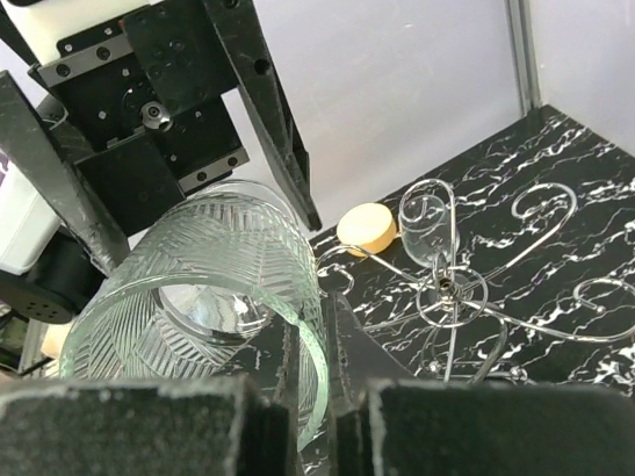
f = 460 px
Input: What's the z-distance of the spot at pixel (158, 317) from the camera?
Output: Roughly 14.8 cm from the viewpoint.
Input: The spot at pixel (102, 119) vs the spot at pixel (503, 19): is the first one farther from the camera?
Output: No.
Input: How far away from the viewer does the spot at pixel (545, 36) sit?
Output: Somewhere near 80.3 cm.
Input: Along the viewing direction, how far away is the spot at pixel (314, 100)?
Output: The spot at pixel (314, 100) sits about 81.9 cm away.
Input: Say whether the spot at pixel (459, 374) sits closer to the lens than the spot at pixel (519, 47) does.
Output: Yes.
